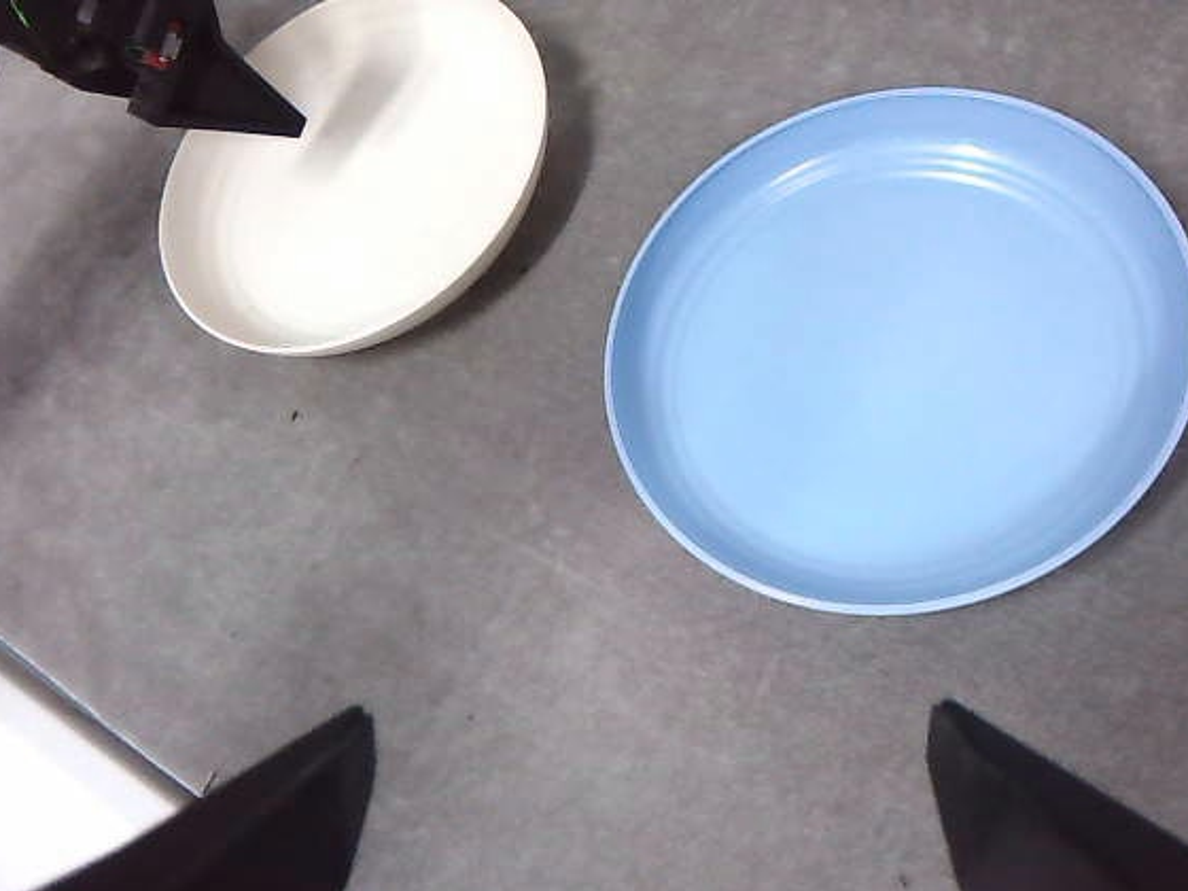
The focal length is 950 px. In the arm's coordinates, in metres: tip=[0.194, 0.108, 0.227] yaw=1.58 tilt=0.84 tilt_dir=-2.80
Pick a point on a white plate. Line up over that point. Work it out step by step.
White plate: at (359, 183)
Where the gripper would land: (874, 849)
Offset right in the picture ≈ -0.212 m
Offset up in the picture ≈ 0.303 m
Picture right, in the arm's axes = (cos(yaw), sin(yaw)) = (cos(1.58), sin(1.58)) = (-0.009, 1.000)
Picture up, in the arm's axes = (-sin(yaw), cos(yaw)) = (-1.000, -0.009)
Move = offset right × picture right + offset up × picture up = -0.212 × (-0.009, 1.000) + 0.303 × (-1.000, -0.009) = (-0.301, -0.215) m
Target = tip + move = (0.194, 0.108) + (-0.301, -0.215) = (-0.107, -0.107) m
Length of the move = √((-0.301)² + (-0.215)²) = 0.370 m
Lined up before moving (within 0.02 m)? 0.370 ≥ 0.02, so no
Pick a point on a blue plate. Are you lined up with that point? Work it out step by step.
Blue plate: at (909, 351)
Where the gripper would land: (874, 849)
Offset right in the picture ≈ 0.029 m
Offset up in the picture ≈ 0.171 m
Picture right, in the arm's axes = (cos(yaw), sin(yaw)) = (cos(1.58), sin(1.58)) = (-0.009, 1.000)
Picture up, in the arm's axes = (-sin(yaw), cos(yaw)) = (-1.000, -0.009)
Move = offset right × picture right + offset up × picture up = 0.029 × (-0.009, 1.000) + 0.171 × (-1.000, -0.009) = (-0.171, 0.027) m
Target = tip + move = (0.194, 0.108) + (-0.171, 0.027) = (0.023, 0.135) m
Length of the move = √((-0.171)² + 0.027²) = 0.173 m
Lined up (within 0.02 m)? 0.173 ≥ 0.02, so no
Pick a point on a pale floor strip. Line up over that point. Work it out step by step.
Pale floor strip: at (41, 809)
Where the gripper would land: (874, 849)
Offset right in the picture ≈ -0.336 m
Offset up in the picture ≈ 0.021 m
Picture right, in the arm's axes = (cos(yaw), sin(yaw)) = (cos(1.58), sin(1.58)) = (-0.009, 1.000)
Picture up, in the arm's axes = (-sin(yaw), cos(yaw)) = (-1.000, -0.009)
Move = offset right × picture right + offset up × picture up = -0.336 × (-0.009, 1.000) + 0.021 × (-1.000, -0.009) = (-0.018, -0.336) m
Target = tip + move = (0.194, 0.108) + (-0.018, -0.336) = (0.176, -0.228) m
Length of the move = √((-0.018)² + (-0.336)²) = 0.336 m
Lined up before moving (within 0.02 m)? 0.336 ≥ 0.02, so no
